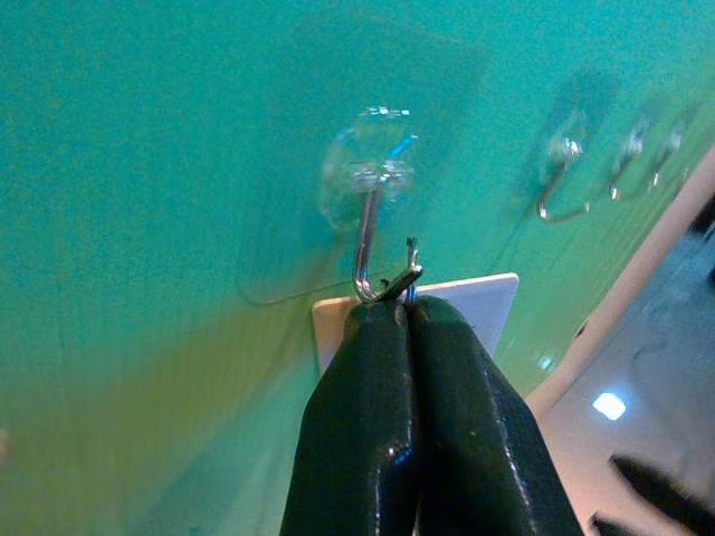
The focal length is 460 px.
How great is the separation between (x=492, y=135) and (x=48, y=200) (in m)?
0.105

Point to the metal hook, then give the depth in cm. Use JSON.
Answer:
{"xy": [368, 240], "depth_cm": 10.9}

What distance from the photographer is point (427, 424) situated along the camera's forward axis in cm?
6.5

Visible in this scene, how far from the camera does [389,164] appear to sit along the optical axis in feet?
0.342

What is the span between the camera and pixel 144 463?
4.46 inches

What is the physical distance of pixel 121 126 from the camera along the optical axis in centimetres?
6.7

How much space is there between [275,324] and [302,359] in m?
0.020

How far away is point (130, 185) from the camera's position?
0.237 feet

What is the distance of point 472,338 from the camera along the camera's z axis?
0.260 ft

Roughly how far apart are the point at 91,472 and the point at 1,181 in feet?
0.240

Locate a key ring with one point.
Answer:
[408, 278]

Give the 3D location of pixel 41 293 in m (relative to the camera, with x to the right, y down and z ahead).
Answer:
(-0.052, 0.004, 0.073)

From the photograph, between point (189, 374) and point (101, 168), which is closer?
point (101, 168)

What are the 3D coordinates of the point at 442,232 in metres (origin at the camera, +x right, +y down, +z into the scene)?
(0.025, -0.010, 0.139)

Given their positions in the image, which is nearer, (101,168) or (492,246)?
(101,168)

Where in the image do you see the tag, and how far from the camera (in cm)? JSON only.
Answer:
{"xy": [485, 310], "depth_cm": 14.4}

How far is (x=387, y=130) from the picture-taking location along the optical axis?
3.86 inches

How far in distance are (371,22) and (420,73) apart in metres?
0.017

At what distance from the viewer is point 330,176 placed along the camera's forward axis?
3.79 inches

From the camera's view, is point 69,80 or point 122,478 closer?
point 69,80
